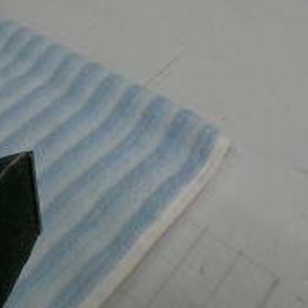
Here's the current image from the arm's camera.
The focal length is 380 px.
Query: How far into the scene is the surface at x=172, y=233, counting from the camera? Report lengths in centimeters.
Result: 18.5 centimeters.
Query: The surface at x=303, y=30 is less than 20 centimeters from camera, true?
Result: No.
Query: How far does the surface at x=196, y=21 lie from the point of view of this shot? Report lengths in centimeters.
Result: 30.4 centimeters.
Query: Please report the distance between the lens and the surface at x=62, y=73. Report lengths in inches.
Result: 10.5 inches.
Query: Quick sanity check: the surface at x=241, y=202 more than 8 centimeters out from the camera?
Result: Yes.
